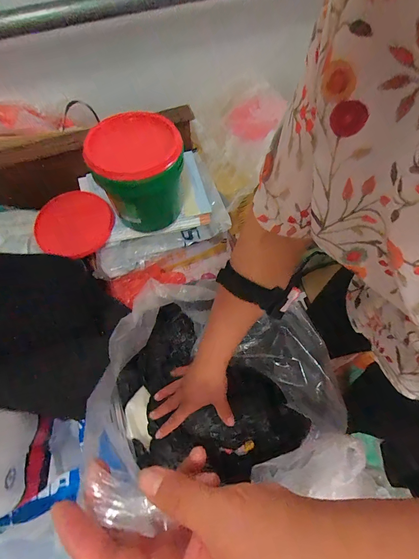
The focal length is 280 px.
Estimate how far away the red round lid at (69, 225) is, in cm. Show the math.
Endpoints: (34, 224), (114, 224)
Physical size ≈ 20.8 cm
Size in the image = 114 - 34 = 80 px
Distance from the camera = focal length × physical size / size in the image = 280 × 20.8 / 80 = 72.8 cm
